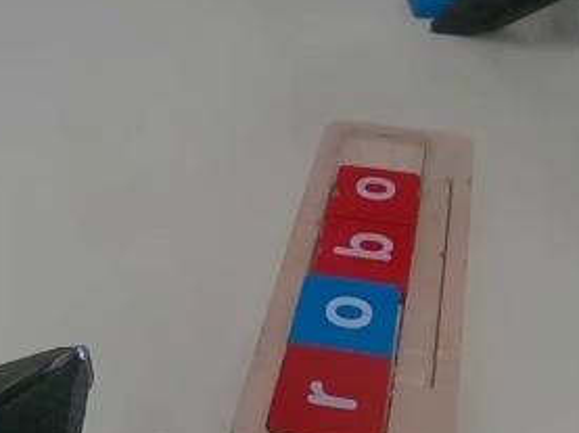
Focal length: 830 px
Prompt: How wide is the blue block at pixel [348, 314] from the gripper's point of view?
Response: 27 mm

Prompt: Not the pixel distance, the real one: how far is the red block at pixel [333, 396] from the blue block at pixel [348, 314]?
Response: 27 mm

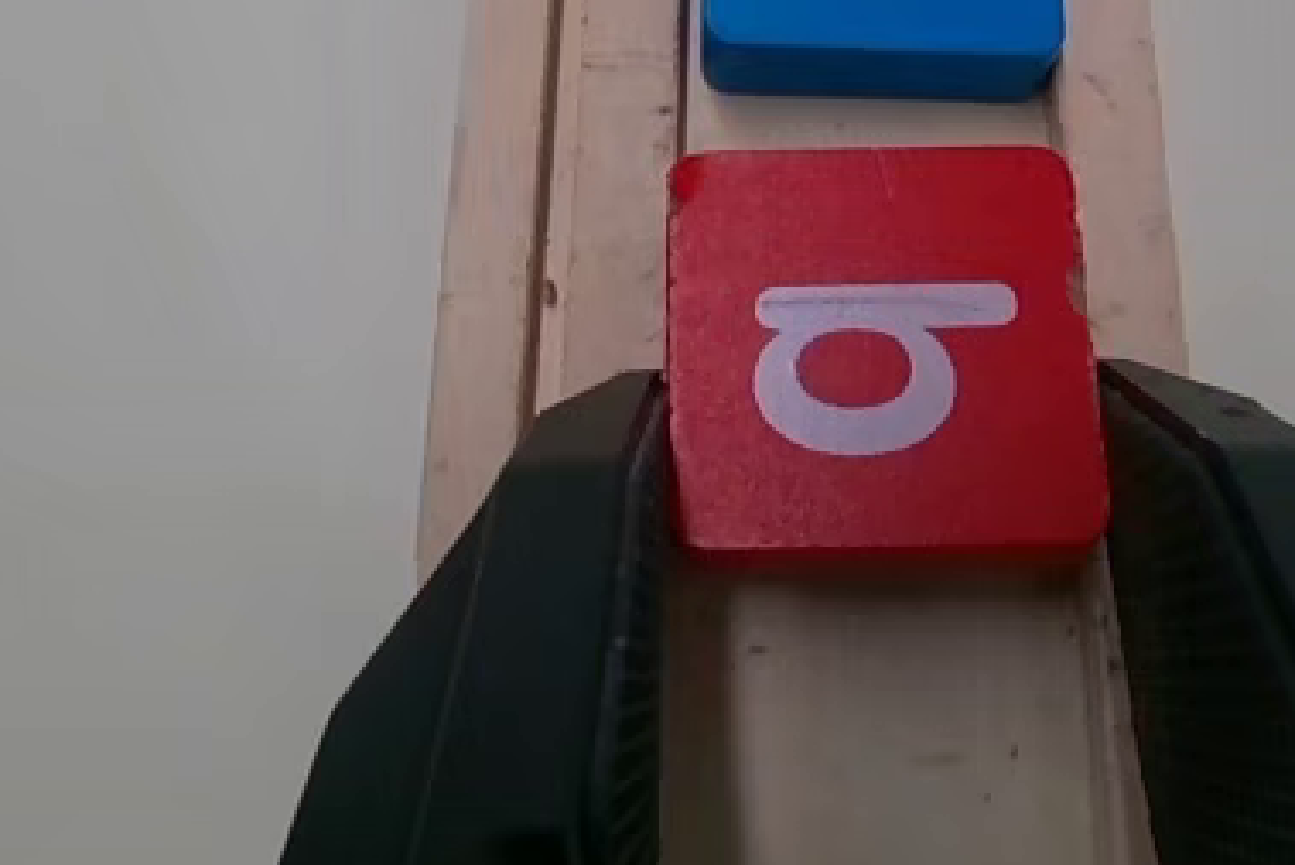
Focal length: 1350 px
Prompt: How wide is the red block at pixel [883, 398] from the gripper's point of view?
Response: 30 mm

